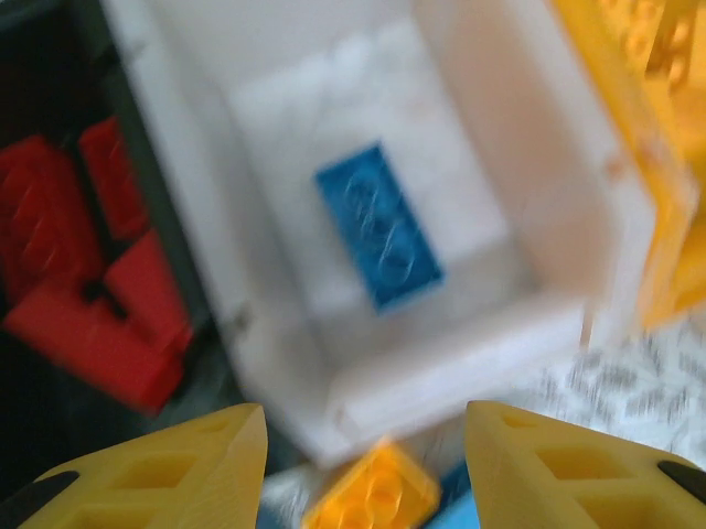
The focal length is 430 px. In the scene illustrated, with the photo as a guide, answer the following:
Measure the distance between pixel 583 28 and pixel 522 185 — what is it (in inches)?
2.26

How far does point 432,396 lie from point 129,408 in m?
0.138

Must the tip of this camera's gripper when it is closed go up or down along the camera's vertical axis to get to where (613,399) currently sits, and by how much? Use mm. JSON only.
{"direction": "down", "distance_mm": 24}

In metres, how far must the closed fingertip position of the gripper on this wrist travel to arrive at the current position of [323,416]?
0.051

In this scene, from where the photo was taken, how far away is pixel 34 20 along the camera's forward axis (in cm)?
13.5

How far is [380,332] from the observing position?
19.0cm

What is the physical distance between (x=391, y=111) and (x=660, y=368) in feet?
0.539

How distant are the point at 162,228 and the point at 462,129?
0.453 feet

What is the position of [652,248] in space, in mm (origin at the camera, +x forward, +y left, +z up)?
(122, -85, 5)

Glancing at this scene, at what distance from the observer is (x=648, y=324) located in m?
0.150

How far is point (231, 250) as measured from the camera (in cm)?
12.0

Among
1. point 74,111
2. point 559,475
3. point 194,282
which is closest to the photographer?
point 559,475

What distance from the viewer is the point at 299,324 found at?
0.164 m

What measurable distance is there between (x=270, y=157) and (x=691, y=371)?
8.21 inches

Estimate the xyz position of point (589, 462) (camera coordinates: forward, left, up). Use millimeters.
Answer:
(70, -38, -32)

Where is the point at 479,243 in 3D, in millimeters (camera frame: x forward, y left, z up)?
(191, -55, 10)

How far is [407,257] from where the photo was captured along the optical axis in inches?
6.70

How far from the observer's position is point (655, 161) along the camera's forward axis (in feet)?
0.376

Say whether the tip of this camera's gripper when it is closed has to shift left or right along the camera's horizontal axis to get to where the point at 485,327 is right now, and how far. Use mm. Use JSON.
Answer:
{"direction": "right", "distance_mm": 45}

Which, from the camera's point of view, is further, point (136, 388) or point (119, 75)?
point (136, 388)

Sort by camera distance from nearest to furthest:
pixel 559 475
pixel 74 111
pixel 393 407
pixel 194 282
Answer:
pixel 559 475 → pixel 194 282 → pixel 393 407 → pixel 74 111

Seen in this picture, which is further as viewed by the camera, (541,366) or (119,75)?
(541,366)

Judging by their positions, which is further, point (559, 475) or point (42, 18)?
point (42, 18)

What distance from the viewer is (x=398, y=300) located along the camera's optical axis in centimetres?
16.8

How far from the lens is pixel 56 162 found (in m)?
0.189

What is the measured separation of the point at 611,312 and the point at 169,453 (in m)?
0.137

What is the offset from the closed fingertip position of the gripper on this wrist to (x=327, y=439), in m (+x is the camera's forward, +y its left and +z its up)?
(0.054, 0.012, -0.026)
